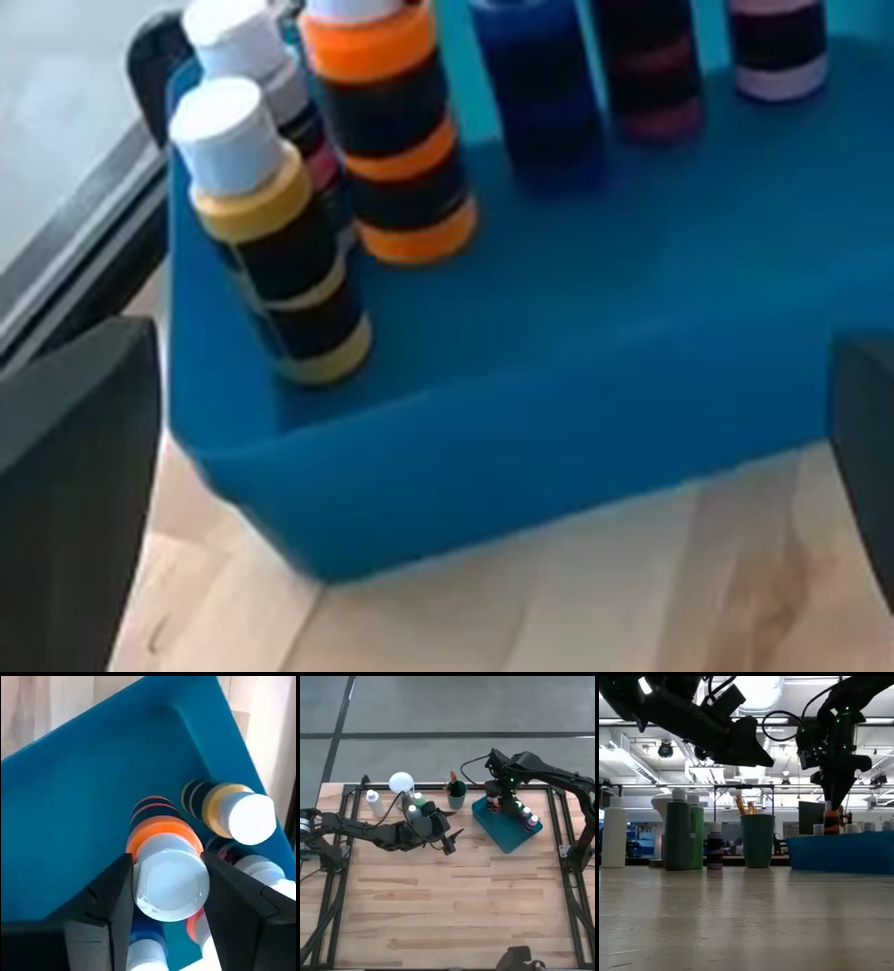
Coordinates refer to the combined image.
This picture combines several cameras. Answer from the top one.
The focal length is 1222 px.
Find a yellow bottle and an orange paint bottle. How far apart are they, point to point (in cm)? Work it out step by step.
Yellow bottle: pixel (271, 249), depth ≈ 34.5 cm
Orange paint bottle: pixel (384, 133), depth ≈ 31.4 cm
Offset across the image ≈ 4.5 cm
Depth offset = 34.5 - 31.4 = 3.1 cm
Straight-line distance = sqrt(offset across the image^2 + depth offset^2) = sqrt(4.5^2 + 3.1^2) = 5.5 cm
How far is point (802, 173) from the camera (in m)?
0.40
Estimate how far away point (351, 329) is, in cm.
37.3
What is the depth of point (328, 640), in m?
0.31
